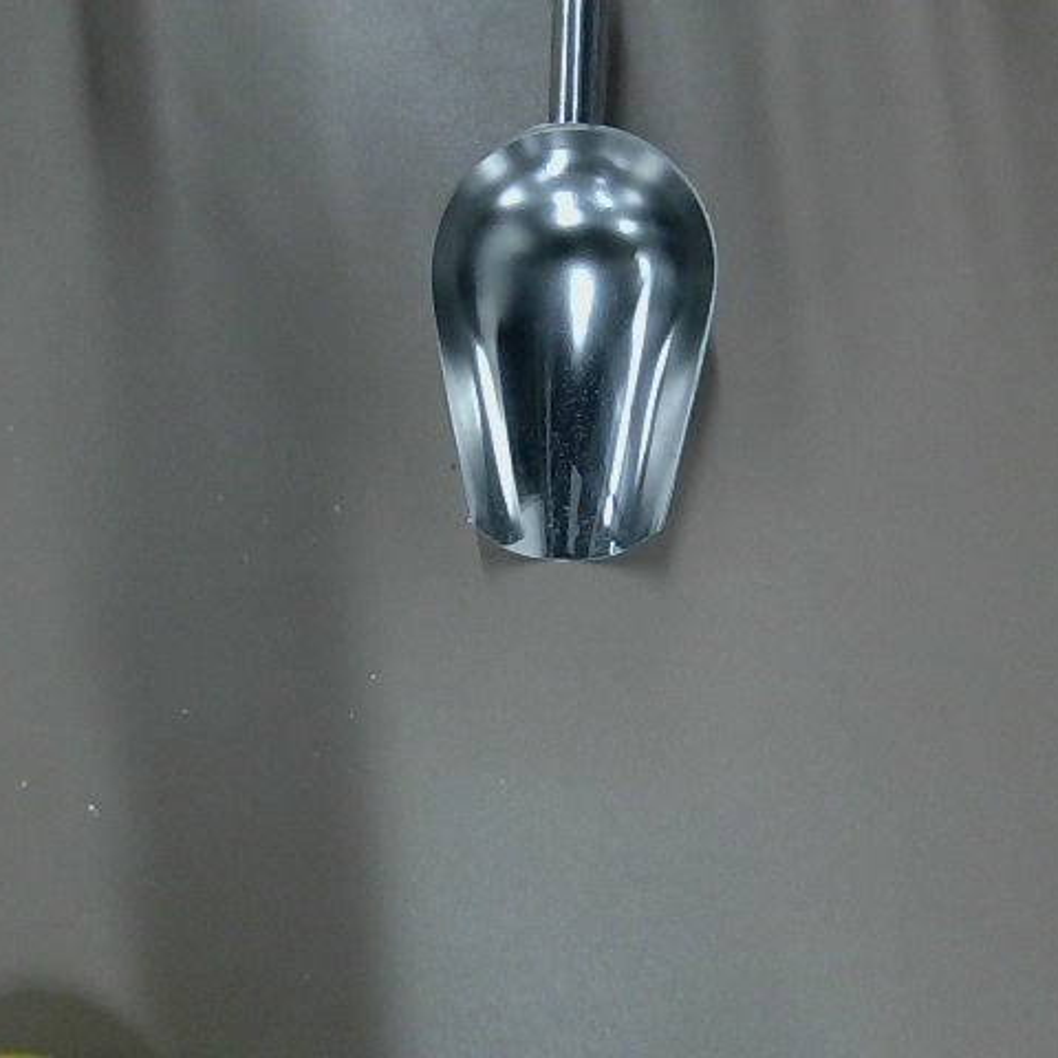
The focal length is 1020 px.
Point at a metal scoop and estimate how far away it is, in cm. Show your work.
Pixel: (578, 422)
Edges: (430, 281), (715, 281)
Size in the image = 715 − 430 = 285 px
Physical size ≈ 9.5 cm
Depth = focal length × physical size / size in the image = 1020 × 9.5 / 285 = 34.0 cm
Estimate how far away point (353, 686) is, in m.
0.38
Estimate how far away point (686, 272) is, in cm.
34.1
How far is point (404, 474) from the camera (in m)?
0.38
